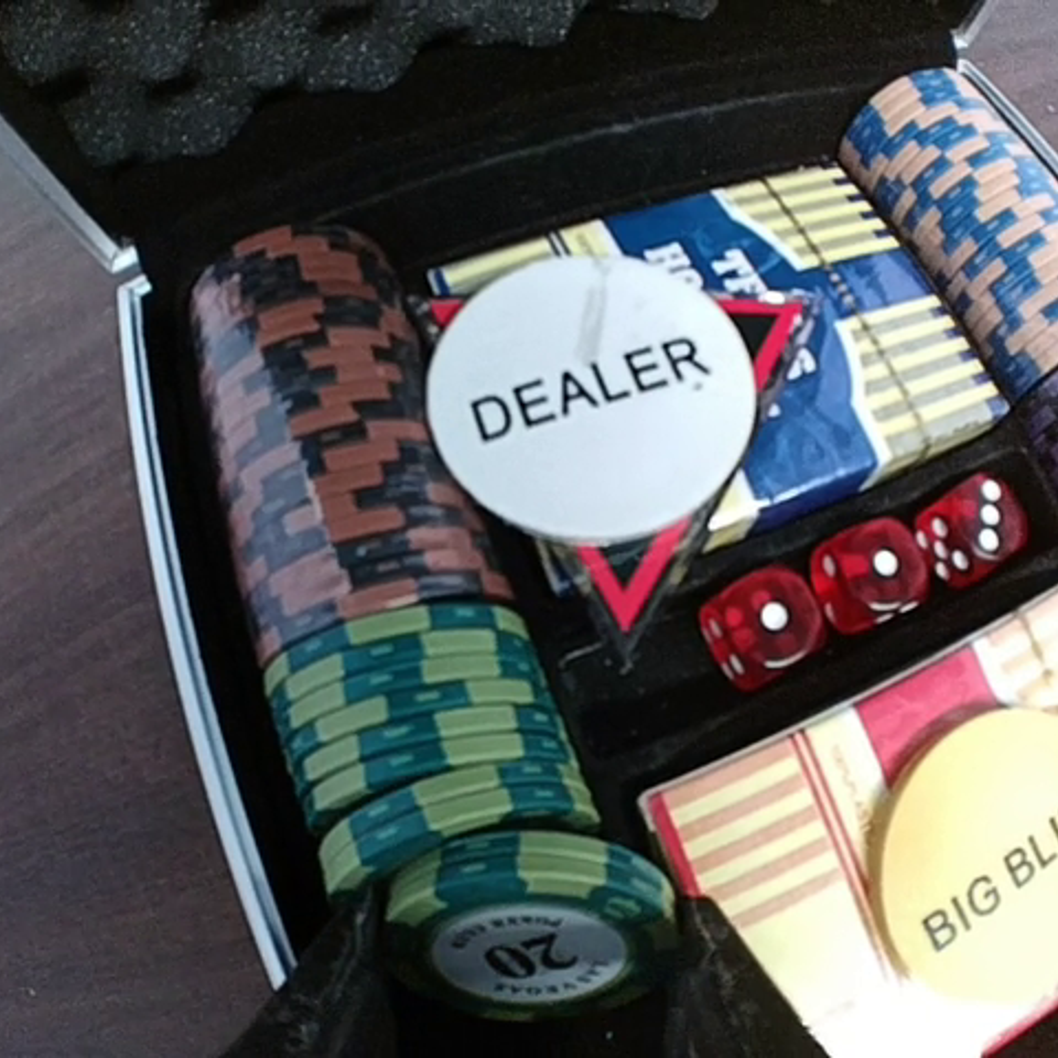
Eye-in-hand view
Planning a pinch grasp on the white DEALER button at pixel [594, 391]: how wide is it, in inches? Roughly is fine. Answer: I'd say 2 in.
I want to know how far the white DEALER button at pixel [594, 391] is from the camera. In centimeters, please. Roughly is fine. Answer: Estimated at 10 cm.
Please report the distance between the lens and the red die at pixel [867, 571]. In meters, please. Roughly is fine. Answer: The depth is 0.11 m.
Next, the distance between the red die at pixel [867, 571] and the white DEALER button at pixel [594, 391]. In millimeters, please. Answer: approx 55 mm
